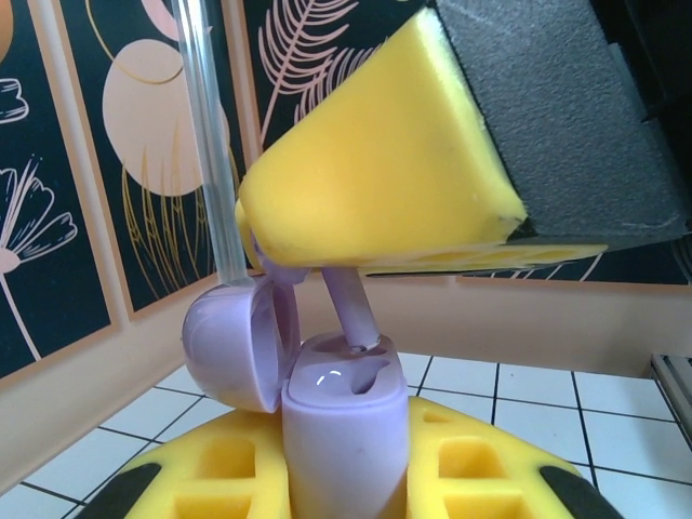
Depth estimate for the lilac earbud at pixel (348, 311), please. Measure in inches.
~3.0 inches

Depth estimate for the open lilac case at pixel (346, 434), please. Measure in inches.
~2.5 inches

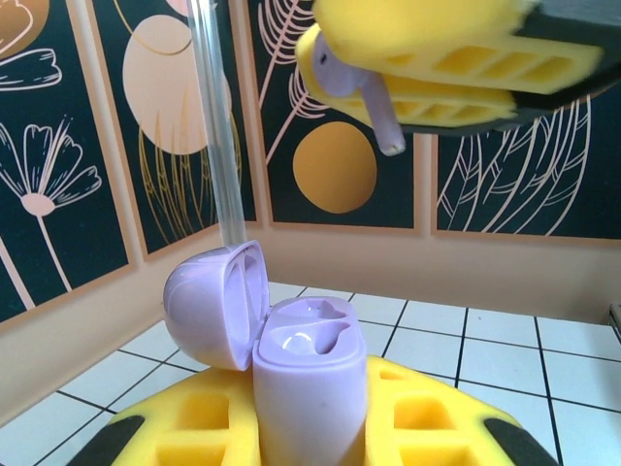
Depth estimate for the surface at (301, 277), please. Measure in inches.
~34.0 inches

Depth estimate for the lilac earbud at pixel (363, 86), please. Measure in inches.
~3.5 inches

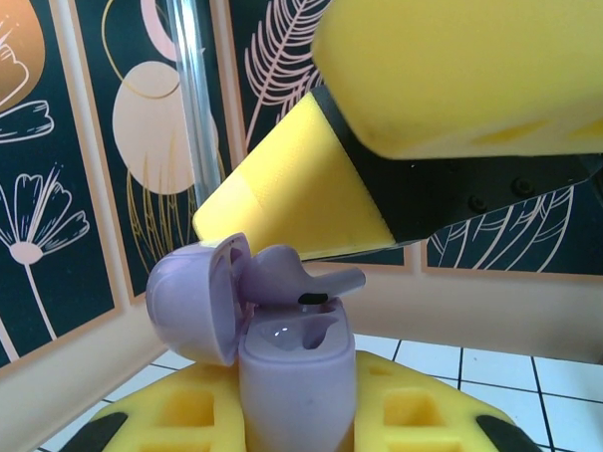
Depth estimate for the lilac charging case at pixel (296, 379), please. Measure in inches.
~2.3 inches

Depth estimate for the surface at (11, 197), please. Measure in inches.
~20.0 inches

